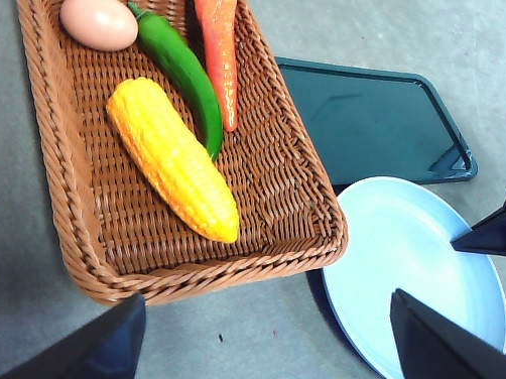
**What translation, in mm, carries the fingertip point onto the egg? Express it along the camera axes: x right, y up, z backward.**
(-139, 169, -241)

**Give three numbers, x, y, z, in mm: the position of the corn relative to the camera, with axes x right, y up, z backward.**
(-66, 23, -314)

